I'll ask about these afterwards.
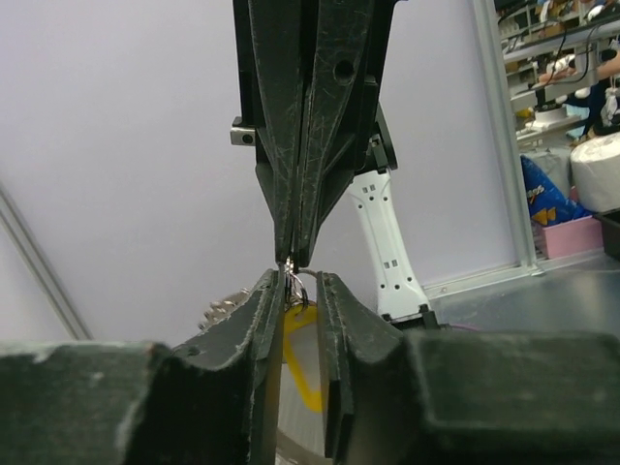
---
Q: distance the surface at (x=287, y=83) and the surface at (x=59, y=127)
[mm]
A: about 779 mm
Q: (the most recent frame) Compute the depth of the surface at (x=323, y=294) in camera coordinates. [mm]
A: about 114 mm
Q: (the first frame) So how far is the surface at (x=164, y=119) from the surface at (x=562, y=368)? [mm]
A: about 787 mm
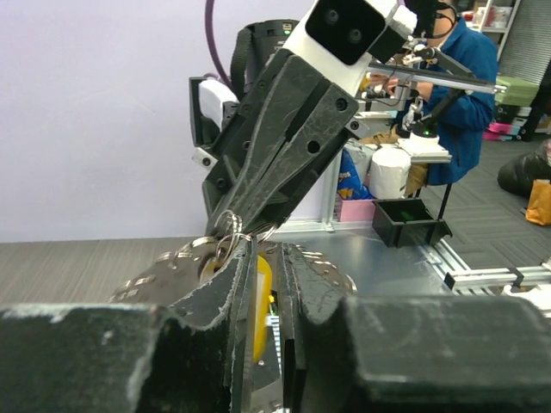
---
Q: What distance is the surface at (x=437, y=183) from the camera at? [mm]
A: about 1441 mm
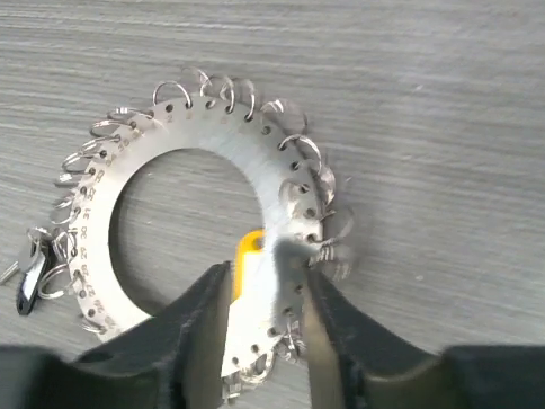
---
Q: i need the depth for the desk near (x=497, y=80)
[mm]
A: about 180 mm
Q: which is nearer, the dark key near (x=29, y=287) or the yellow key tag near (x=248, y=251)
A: the yellow key tag
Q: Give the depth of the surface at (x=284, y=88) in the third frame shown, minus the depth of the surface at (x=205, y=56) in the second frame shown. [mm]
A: -494 mm
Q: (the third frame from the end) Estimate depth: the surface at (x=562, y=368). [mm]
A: about 33 mm
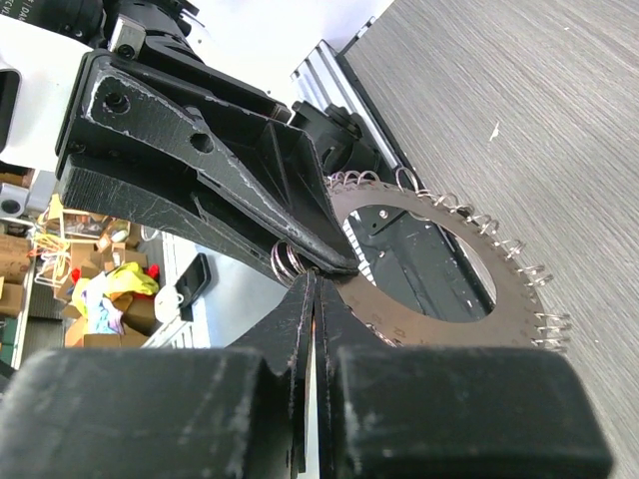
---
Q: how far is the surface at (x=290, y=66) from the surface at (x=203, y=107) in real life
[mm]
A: about 641 mm
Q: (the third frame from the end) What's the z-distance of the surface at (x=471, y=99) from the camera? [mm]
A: about 1225 mm
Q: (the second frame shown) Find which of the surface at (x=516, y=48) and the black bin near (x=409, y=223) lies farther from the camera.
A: the surface at (x=516, y=48)
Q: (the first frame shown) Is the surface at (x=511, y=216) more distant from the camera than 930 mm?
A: no
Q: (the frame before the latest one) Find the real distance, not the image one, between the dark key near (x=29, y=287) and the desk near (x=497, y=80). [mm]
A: about 263 mm
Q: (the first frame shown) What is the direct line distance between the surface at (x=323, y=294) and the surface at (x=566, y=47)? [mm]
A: about 872 mm
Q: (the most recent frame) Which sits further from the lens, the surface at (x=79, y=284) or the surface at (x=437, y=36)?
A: the surface at (x=79, y=284)
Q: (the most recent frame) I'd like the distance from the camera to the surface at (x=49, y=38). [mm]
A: about 143 mm
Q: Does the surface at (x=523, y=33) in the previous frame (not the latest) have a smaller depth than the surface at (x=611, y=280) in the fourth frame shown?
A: yes
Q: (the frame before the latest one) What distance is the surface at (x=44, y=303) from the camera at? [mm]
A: about 258 mm
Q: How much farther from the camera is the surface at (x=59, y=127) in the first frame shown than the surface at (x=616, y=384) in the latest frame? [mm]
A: 431 mm
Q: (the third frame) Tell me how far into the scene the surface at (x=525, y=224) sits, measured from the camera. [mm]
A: about 174 mm
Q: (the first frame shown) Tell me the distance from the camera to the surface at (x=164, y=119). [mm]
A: about 722 mm
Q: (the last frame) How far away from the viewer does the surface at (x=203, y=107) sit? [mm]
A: about 164 mm
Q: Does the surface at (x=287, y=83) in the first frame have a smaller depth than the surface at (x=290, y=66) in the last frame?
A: yes
